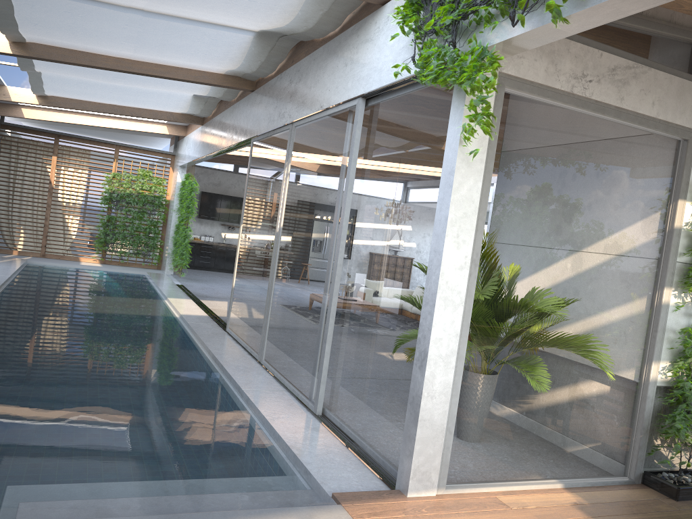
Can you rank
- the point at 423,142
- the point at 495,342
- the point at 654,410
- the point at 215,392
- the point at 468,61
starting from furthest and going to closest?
the point at 215,392 > the point at 654,410 > the point at 423,142 > the point at 495,342 > the point at 468,61

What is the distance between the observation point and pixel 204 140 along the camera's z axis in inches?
471

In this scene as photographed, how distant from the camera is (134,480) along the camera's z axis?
3575 millimetres

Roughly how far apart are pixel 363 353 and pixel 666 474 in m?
2.42

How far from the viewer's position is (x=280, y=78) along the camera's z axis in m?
7.36

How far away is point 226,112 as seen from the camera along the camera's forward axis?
10192 millimetres

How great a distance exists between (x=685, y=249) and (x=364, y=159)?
2564 mm

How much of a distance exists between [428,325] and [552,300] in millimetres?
977

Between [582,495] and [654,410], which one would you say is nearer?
[582,495]

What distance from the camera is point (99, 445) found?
4.02m

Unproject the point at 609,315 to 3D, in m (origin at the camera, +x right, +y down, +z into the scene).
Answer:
(1.87, 0.40, 4.27)

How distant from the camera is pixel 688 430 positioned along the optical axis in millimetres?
4360

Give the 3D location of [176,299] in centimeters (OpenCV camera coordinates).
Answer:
(-310, 72, 1098)

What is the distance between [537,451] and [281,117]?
4.71m

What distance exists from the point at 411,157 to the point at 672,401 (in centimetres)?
262

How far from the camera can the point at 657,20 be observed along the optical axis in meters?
4.15

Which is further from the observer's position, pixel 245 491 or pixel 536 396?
pixel 536 396

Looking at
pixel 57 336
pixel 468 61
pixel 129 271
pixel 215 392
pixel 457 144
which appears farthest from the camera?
pixel 129 271

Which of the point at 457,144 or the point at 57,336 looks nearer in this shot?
the point at 457,144

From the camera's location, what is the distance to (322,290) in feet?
17.5

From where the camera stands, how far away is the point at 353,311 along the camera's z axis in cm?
489

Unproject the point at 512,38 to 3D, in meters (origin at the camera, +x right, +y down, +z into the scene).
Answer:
(0.90, -1.19, 3.24)

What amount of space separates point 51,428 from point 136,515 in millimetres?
1400
